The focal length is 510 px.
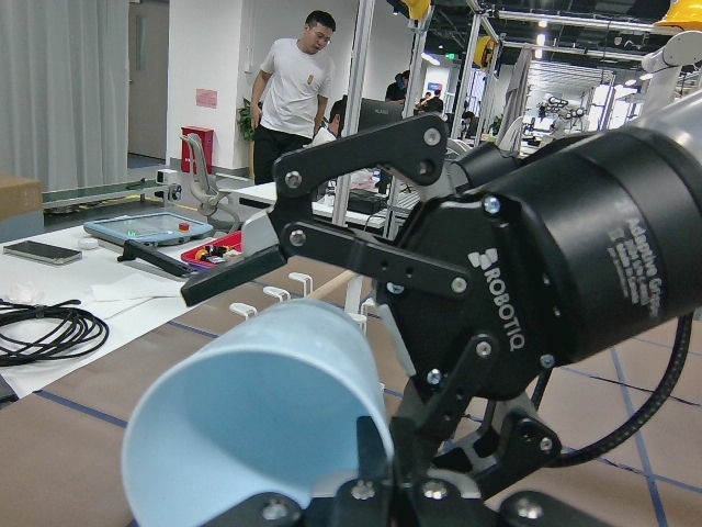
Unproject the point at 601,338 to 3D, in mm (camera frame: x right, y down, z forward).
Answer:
(83, 24, 170)

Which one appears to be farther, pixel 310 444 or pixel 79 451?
pixel 79 451

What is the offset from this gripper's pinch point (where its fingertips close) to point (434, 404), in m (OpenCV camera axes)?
(0.017, -0.007, 0.023)

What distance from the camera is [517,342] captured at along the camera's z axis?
188 mm

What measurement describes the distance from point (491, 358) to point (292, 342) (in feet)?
0.245

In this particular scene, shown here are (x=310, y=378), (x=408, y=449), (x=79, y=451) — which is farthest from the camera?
(x=79, y=451)

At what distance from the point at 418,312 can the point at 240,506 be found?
0.313ft

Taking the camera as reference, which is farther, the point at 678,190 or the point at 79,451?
the point at 79,451

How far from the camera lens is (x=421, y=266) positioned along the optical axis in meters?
0.172

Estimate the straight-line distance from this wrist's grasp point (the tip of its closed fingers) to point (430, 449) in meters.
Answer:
0.032

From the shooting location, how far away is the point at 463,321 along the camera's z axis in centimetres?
18.5

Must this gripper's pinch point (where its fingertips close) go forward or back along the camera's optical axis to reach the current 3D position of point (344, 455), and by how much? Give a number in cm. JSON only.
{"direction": "forward", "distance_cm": 3.8}

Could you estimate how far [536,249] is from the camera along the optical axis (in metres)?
0.168

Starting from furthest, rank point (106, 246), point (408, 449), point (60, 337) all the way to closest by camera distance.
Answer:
point (106, 246), point (60, 337), point (408, 449)

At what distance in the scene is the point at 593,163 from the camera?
0.568ft

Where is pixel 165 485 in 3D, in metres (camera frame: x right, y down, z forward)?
(-0.059, 0.069, 0.159)

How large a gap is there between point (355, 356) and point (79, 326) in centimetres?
88.1

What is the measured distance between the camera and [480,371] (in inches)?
7.12

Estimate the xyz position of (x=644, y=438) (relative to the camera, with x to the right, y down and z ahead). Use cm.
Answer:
(40.2, 23.9, 70.1)

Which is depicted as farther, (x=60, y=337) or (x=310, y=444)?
(x=60, y=337)

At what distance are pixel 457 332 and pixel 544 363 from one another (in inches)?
1.42

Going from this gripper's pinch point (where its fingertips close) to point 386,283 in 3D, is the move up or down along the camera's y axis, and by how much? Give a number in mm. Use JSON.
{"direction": "up", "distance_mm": 51}

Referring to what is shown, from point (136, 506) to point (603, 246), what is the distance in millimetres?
163

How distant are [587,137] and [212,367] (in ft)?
0.535

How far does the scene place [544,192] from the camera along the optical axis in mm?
171

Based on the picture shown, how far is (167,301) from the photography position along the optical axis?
1.070 m

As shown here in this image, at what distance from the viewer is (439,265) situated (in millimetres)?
173
